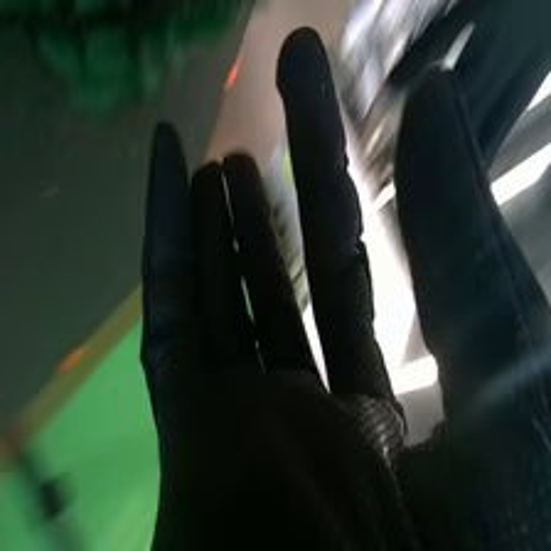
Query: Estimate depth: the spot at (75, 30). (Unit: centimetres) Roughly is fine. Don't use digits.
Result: ten centimetres
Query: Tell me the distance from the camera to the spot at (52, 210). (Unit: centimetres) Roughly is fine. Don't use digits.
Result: fourteen centimetres
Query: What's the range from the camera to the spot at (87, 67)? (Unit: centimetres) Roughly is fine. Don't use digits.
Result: eleven centimetres
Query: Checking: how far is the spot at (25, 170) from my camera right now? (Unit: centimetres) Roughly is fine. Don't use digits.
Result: eleven centimetres
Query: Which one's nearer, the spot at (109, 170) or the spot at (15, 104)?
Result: the spot at (15, 104)
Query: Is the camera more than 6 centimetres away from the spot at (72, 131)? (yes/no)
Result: yes
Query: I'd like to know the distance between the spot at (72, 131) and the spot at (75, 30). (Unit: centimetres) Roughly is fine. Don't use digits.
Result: three centimetres
